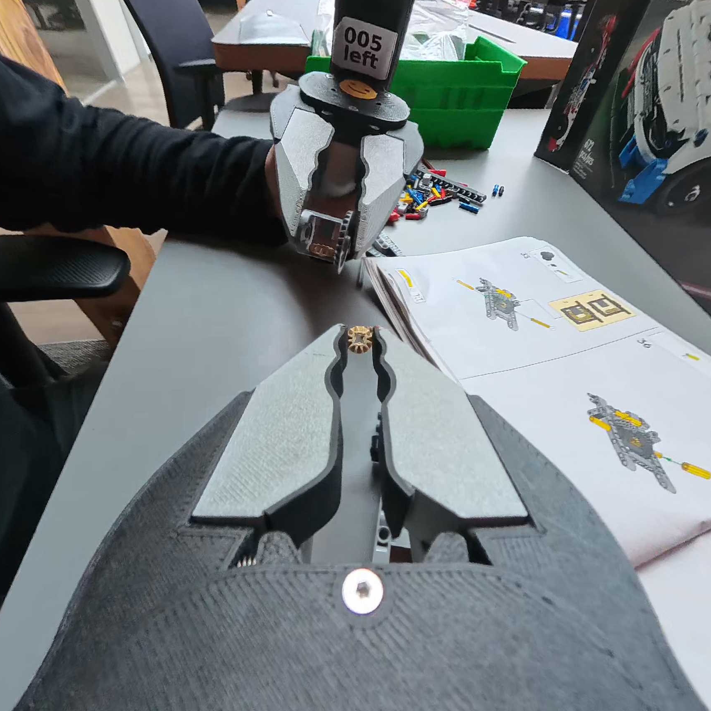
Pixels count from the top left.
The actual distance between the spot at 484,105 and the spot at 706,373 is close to 43.6 cm.
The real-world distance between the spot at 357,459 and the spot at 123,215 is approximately 33.9 cm.
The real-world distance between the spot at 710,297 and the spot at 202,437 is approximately 39.8 cm.
